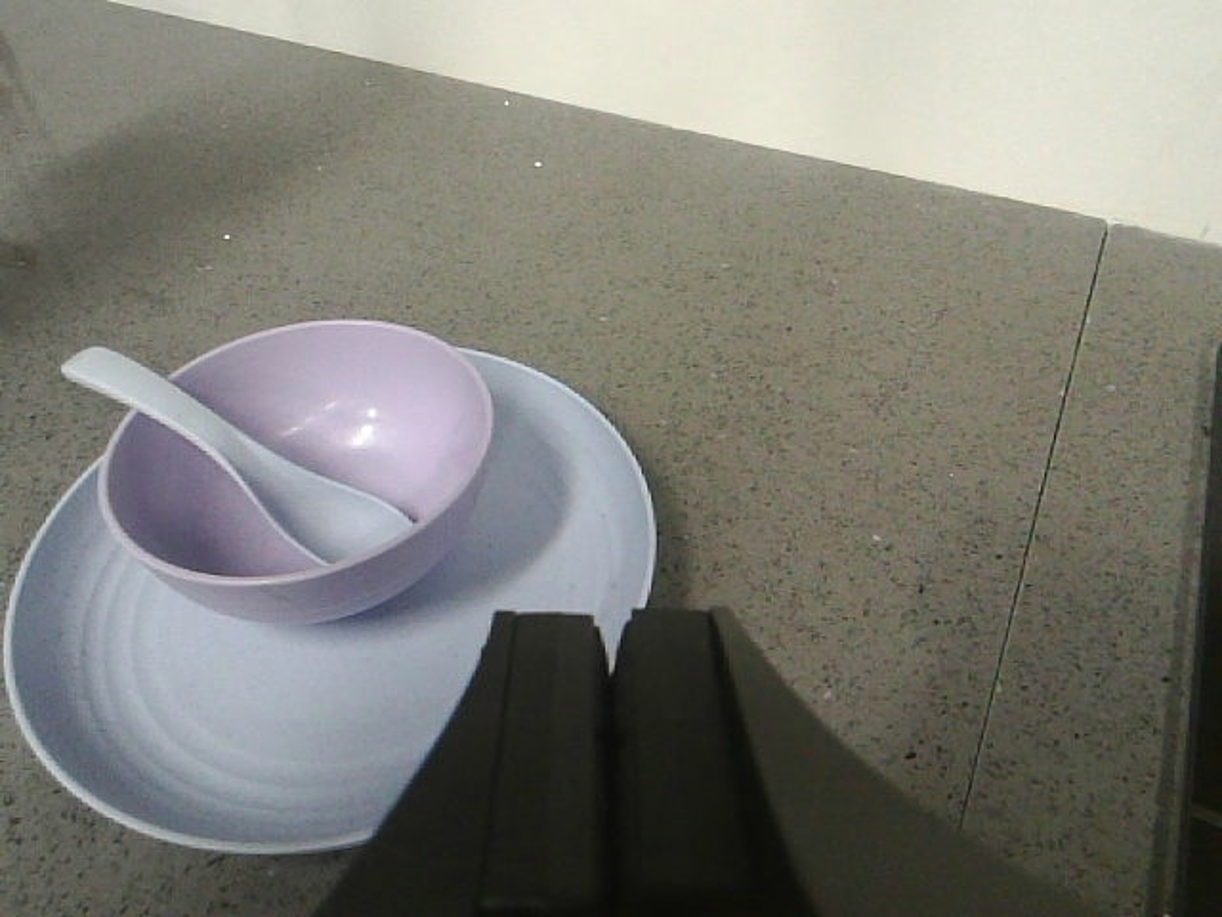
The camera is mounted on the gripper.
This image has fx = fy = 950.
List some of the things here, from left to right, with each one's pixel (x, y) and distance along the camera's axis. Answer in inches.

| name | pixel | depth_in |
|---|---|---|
| light blue plate | [174, 719] | 12.4 |
| purple bowl | [396, 413] | 15.5 |

